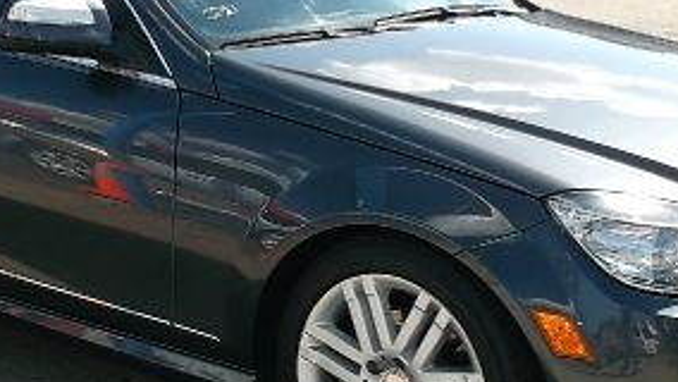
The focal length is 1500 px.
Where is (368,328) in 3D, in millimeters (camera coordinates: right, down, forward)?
(72, 332, 3644)

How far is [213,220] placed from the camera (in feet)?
12.7

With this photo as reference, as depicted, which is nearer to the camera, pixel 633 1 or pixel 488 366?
pixel 488 366

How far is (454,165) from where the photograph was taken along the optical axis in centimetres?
348

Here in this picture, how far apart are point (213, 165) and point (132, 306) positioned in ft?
1.69

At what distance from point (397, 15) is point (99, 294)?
1.24 meters

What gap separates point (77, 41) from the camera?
4.04m

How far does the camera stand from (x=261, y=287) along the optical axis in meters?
3.81

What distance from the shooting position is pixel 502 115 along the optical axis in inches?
145

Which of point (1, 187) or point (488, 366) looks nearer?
point (488, 366)

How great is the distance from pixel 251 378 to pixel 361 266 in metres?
0.53

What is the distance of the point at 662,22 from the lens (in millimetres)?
12721

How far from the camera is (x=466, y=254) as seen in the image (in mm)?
3405

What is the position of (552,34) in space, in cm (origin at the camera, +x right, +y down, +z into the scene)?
(65, -48, 461)

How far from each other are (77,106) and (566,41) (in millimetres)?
1478

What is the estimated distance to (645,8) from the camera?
1367cm

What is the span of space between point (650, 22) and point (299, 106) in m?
9.46

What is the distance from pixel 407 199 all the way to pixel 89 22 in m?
1.12

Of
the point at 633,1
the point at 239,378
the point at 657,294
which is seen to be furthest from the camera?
the point at 633,1

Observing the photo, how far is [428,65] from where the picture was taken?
13.3ft

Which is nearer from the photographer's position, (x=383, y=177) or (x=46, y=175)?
(x=383, y=177)

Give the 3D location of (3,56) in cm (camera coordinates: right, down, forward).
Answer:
(-98, -39, 435)

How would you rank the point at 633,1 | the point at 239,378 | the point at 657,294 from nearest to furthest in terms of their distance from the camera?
the point at 657,294 < the point at 239,378 < the point at 633,1
